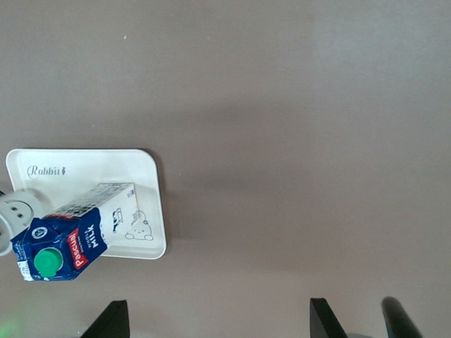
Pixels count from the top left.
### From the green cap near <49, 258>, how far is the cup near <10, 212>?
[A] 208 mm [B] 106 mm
[A] 208 mm

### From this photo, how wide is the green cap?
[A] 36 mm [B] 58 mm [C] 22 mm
[A] 36 mm

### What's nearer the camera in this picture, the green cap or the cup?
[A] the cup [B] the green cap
[B] the green cap

